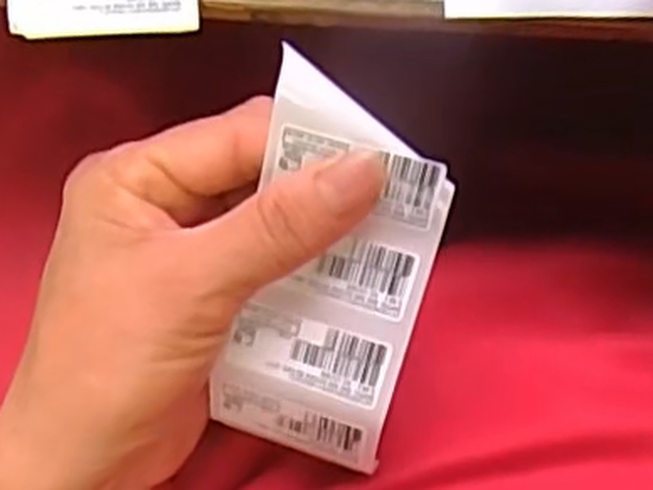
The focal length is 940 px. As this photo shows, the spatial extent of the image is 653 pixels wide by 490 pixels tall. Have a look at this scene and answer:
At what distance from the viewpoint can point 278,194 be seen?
0.241m

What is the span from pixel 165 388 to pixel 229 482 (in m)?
0.074

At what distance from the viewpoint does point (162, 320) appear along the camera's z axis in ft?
0.772

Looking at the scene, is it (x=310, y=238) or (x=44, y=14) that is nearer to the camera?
(x=310, y=238)

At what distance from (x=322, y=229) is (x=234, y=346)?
0.047m

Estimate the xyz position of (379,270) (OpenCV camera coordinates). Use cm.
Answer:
(1.4, 0.7, 25.5)

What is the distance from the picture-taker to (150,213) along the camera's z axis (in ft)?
0.831

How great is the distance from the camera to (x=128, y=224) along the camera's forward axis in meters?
0.251

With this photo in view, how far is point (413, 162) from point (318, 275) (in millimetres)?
40

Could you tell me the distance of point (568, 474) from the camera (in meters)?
0.263

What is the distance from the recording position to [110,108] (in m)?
0.385

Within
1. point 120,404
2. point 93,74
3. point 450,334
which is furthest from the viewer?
point 93,74

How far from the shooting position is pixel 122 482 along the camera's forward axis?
0.260 meters

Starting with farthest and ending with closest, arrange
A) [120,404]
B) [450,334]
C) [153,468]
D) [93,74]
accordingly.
[93,74] → [450,334] → [153,468] → [120,404]

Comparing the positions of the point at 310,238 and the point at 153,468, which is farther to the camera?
the point at 153,468

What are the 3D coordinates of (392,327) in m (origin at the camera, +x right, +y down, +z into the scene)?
(0.018, 0.022, 0.256)

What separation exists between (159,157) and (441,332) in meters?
0.122

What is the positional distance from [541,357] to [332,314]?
0.087 metres

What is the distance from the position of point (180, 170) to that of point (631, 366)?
0.515 ft

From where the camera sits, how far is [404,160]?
0.247m

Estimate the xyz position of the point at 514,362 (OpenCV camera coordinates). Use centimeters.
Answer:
(6.1, 3.9, 30.7)

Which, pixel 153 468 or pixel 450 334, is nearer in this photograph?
pixel 153 468

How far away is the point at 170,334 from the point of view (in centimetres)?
23.6
